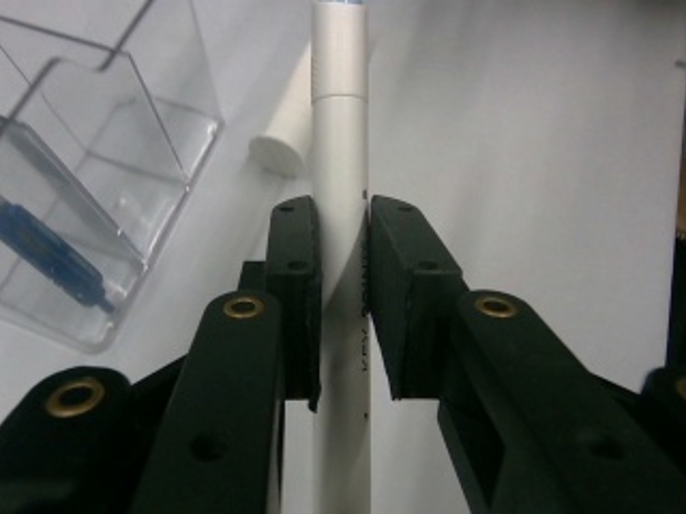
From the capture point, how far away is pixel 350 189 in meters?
0.096

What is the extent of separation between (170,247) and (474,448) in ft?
0.551

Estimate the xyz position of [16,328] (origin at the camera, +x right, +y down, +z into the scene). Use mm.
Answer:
(-138, 30, 186)

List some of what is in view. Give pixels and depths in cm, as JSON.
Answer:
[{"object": "holder", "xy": [84, 150], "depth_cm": 13.4}, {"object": "white pen", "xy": [339, 129], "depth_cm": 9.5}]

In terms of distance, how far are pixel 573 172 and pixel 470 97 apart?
0.062 m

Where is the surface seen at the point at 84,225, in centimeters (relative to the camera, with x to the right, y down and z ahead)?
(-8.4, -1.0, 14.5)

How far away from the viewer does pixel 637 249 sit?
0.215m

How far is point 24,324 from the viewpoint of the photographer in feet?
0.537

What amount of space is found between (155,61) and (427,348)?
0.440 feet

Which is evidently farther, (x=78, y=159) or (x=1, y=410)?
(x=1, y=410)

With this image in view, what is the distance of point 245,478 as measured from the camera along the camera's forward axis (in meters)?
0.045

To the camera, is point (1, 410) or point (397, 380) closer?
point (397, 380)

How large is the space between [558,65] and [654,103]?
0.051m

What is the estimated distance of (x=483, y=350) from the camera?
0.211 ft

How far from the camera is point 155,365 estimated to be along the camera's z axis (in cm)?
18.3

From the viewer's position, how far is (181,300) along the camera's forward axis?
19.4 centimetres

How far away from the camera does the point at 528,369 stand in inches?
2.40

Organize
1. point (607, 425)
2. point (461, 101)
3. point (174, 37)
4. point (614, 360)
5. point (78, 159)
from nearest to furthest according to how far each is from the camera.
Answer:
point (607, 425) → point (78, 159) → point (174, 37) → point (614, 360) → point (461, 101)
